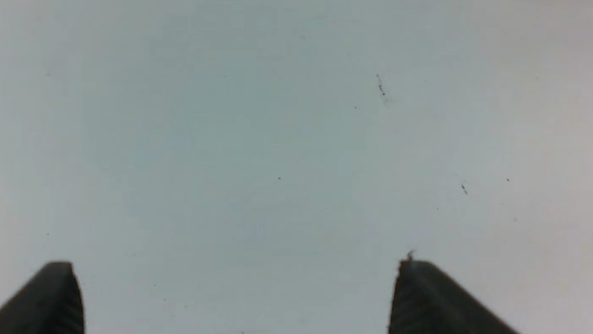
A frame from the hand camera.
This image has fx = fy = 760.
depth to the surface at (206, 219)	304 millimeters
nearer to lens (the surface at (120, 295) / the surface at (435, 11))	the surface at (120, 295)
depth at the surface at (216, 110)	352 millimeters
